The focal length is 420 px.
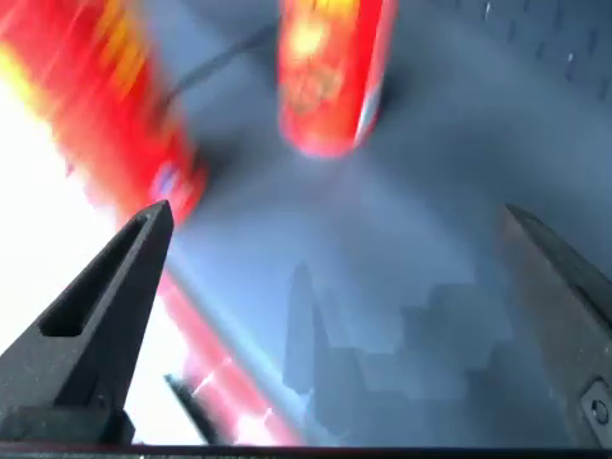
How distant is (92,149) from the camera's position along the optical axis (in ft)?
0.555

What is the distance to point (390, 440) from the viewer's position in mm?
206

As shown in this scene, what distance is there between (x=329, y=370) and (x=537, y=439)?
0.106 m

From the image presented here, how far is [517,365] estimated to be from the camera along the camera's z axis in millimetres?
223

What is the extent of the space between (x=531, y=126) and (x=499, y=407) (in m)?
0.186

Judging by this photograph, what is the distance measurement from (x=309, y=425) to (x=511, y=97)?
25.7cm

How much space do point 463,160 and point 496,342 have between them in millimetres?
117

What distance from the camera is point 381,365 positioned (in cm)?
22.1

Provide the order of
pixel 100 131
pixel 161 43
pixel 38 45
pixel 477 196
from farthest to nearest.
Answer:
1. pixel 161 43
2. pixel 477 196
3. pixel 100 131
4. pixel 38 45

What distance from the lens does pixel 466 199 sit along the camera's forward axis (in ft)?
0.869

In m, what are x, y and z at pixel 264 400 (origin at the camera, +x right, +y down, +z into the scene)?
(-0.021, 0.087, 0.213)

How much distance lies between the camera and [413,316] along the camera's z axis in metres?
0.232

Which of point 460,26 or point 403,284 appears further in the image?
point 460,26

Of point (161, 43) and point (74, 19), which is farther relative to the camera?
point (161, 43)

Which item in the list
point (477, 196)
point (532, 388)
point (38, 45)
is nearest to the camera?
point (38, 45)

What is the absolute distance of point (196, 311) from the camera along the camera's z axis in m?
0.231

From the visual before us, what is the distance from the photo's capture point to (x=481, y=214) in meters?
0.260

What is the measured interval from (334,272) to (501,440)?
0.117 m

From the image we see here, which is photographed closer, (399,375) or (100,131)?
(100,131)

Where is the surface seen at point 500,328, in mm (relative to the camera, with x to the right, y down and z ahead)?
(106, 54, 231)

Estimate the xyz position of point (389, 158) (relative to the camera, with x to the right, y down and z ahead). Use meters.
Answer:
(0.054, -0.046, 0.276)

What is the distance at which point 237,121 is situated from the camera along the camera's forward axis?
28.9 cm

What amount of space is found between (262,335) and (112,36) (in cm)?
15.5
